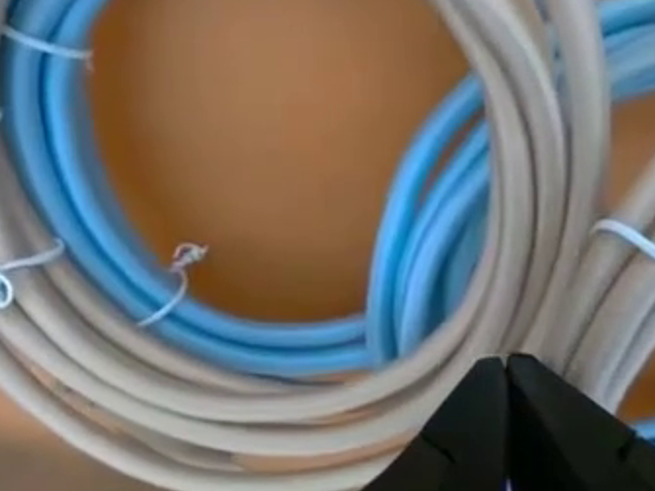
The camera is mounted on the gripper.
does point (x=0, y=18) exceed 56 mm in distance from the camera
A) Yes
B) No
A
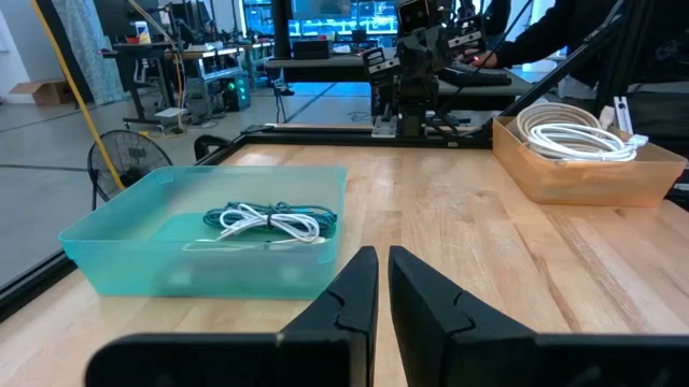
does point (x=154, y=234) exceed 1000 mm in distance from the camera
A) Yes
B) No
B
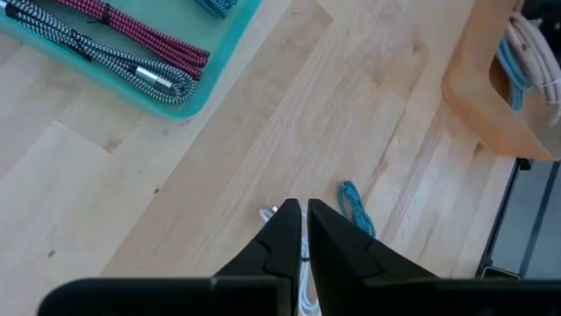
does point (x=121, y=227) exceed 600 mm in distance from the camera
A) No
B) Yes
A
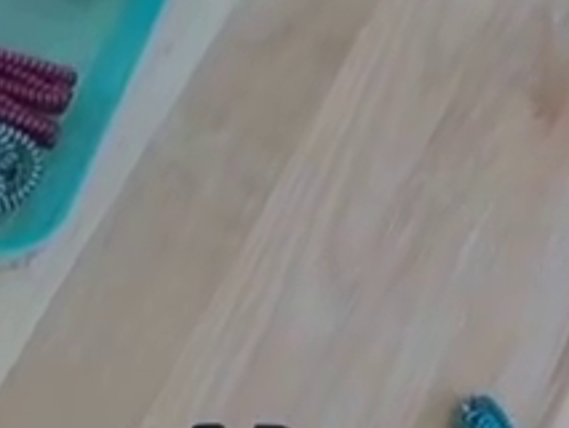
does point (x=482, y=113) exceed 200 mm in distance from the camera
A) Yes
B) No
A
